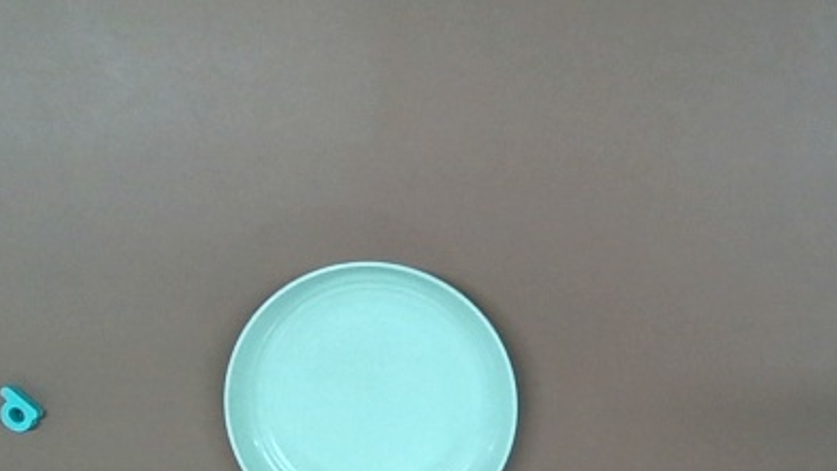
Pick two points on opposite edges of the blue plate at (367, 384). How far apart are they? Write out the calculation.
Actual span: about 19.8 cm
Opposite edges: (226, 403), (516, 403)
Span in the image = 516 - 226 = 290 px
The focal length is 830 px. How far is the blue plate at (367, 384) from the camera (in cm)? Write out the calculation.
Distance from the camera = focal length * actual span / span in the image = 830 * 19.8 / 290 = 56.7 cm
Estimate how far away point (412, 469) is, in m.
0.585
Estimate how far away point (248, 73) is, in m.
0.547
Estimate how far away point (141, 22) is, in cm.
54.4
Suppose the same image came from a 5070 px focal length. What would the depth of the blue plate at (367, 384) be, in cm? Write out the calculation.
Distance from the camera = focal length * actual span / span in the image = 5070 * 19.8 / 290 = 346.2 cm
